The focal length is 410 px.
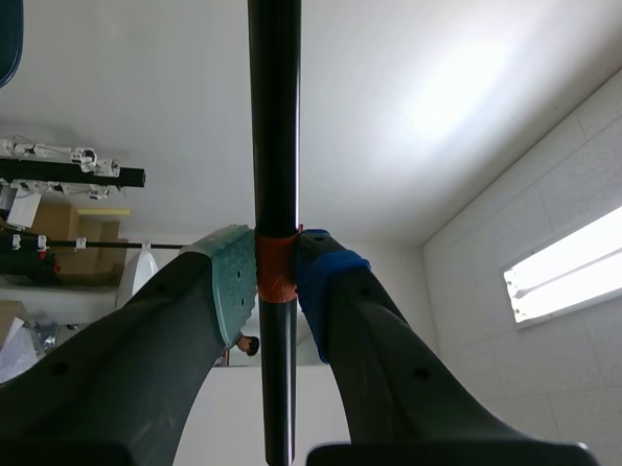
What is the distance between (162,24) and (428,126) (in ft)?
3.720

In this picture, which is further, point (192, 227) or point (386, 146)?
point (192, 227)

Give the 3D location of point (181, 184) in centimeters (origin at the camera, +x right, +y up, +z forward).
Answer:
(-67.1, 25.2, 212.4)

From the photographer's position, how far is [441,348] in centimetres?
273.4

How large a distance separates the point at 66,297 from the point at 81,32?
1.374 m

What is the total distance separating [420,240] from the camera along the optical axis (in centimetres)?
296.6

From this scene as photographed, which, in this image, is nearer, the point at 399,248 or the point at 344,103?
the point at 344,103

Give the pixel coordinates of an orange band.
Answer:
[274, 256]

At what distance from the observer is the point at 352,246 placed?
2.937 metres

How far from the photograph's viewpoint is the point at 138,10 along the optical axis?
4.050ft

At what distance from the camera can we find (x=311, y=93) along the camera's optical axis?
158.9 centimetres

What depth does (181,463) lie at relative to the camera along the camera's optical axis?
86.00 inches

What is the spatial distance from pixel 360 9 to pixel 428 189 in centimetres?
123.4

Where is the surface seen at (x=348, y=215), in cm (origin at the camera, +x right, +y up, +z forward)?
(23.5, 10.8, 255.8)

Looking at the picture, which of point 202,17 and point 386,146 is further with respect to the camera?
point 386,146

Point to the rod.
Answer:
(274, 107)

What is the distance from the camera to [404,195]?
92.55 inches

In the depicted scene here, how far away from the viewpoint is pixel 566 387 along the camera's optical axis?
1.705m

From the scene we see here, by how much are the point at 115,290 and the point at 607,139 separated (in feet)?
7.949
